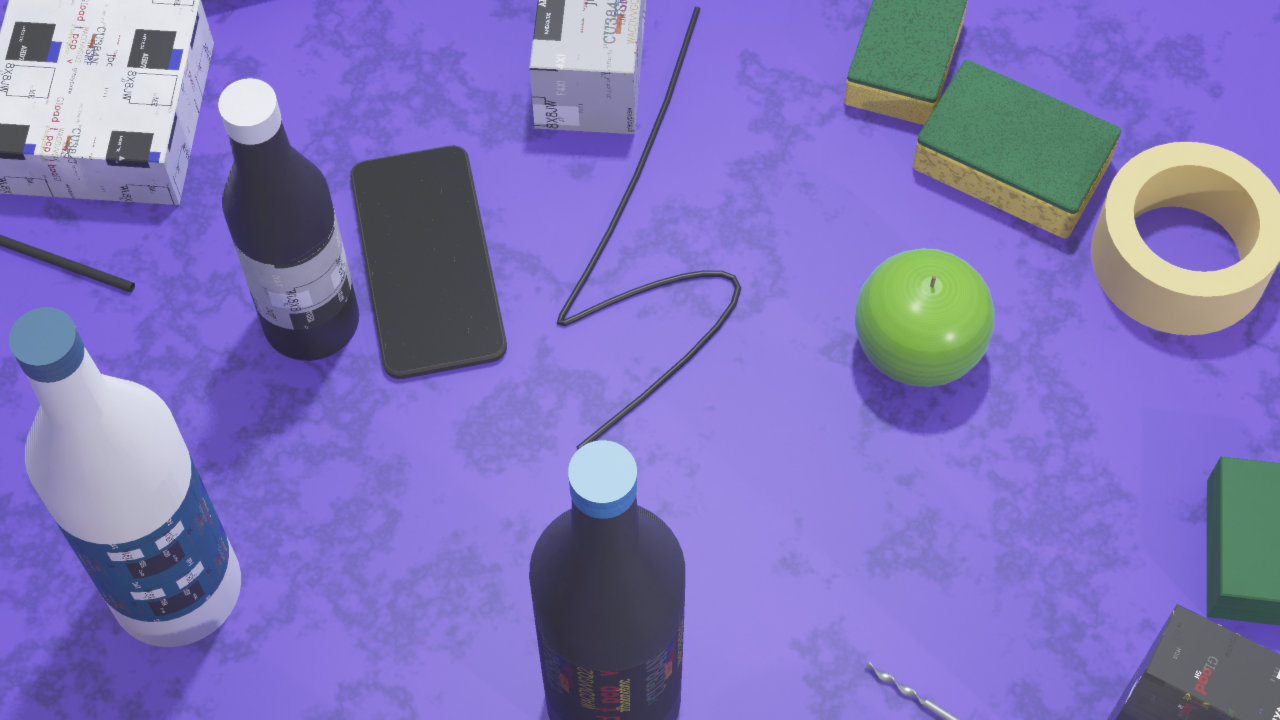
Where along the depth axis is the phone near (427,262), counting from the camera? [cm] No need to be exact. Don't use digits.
one hundred thirty-one centimetres

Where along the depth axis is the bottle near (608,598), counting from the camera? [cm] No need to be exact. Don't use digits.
ninety-eight centimetres

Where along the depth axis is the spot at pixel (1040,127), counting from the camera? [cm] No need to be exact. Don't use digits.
one hundred thirty-two centimetres

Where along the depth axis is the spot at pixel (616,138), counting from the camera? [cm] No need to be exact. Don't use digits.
one hundred thirty-six centimetres

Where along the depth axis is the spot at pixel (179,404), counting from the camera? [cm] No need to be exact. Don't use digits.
one hundred twenty-seven centimetres

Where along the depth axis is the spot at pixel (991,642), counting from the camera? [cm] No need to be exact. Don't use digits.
one hundred twenty centimetres

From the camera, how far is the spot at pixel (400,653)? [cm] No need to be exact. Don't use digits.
one hundred twenty centimetres

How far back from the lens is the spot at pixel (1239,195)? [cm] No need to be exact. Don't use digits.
one hundred twenty-nine centimetres

